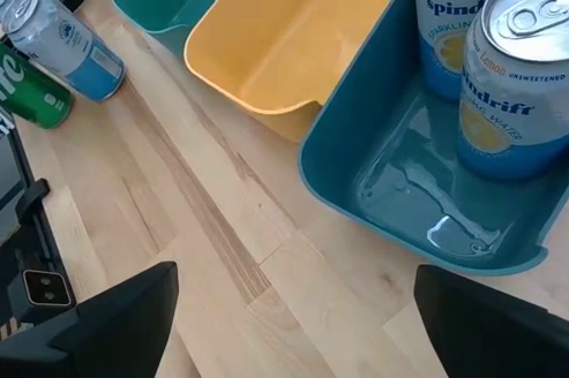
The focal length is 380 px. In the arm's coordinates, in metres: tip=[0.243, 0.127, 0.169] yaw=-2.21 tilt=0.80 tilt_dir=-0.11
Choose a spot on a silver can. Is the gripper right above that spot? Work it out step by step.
Silver can: at (546, 55)
Spot straight below the gripper: (395, 307)
Gap right in the image ≈ 0.088 m
Gap up in the image ≈ 0.093 m
Image right, in the arm's axes = (cos(yaw), sin(yaw)) = (cos(-2.21), sin(-2.21)) = (-0.597, -0.803)
Image up, in the arm's axes = (-sin(yaw), cos(yaw)) = (0.803, -0.597)
Move = gap right × image right + gap up × image up = 0.088 × (-0.597, -0.803) + 0.093 × (0.803, -0.597) = (0.022, -0.126) m
New position = tip + move = (0.243, 0.127) + (0.022, -0.126) = (0.265, 0.001) m
Length of the move = √(0.022² + (-0.126)²) = 0.128 m
Lined up (within 0.02 m)? 0.128 ≥ 0.02, so no
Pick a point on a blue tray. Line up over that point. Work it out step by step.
Blue tray: at (382, 171)
Spot straight below the gripper: (395, 307)
Gap right in the image ≈ 0.001 m
Gap up in the image ≈ 0.103 m
Image right, in the arm's axes = (cos(yaw), sin(yaw)) = (cos(-2.21), sin(-2.21)) = (-0.597, -0.803)
Image up, in the arm's axes = (-sin(yaw), cos(yaw)) = (0.803, -0.597)
Move = gap right × image right + gap up × image up = 0.001 × (-0.597, -0.803) + 0.103 × (0.803, -0.597) = (0.082, -0.062) m
New position = tip + move = (0.243, 0.127) + (0.082, -0.062) = (0.325, 0.065) m
Length of the move = √(0.082² + (-0.062)²) = 0.103 m
Lined up before moving (within 0.02 m)? 0.103 ≥ 0.02, so no
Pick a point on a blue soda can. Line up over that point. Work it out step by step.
Blue soda can: at (46, 32)
Spot straight below the gripper: (395, 307)
Gap right in the image ≈ -0.297 m
Gap up in the image ≈ 0.275 m
Image right, in the arm's axes = (cos(yaw), sin(yaw)) = (cos(-2.21), sin(-2.21)) = (-0.597, -0.803)
Image up, in the arm's axes = (-sin(yaw), cos(yaw)) = (0.803, -0.597)
Move = gap right × image right + gap up × image up = -0.297 × (-0.597, -0.803) + 0.275 × (0.803, -0.597) = (0.398, 0.074) m
New position = tip + move = (0.243, 0.127) + (0.398, 0.074) = (0.641, 0.201) m
Length of the move = √(0.398² + 0.074²) = 0.405 m
Lined up before moving (within 0.02 m)? 0.405 ≥ 0.02, so no
